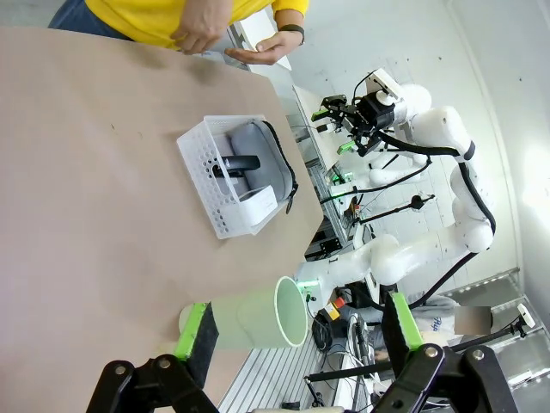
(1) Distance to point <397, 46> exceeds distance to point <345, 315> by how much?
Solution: approx. 5.2 feet
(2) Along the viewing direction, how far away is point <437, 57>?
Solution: approx. 9.2 feet
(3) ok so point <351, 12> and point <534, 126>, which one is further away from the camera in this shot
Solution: point <351, 12>
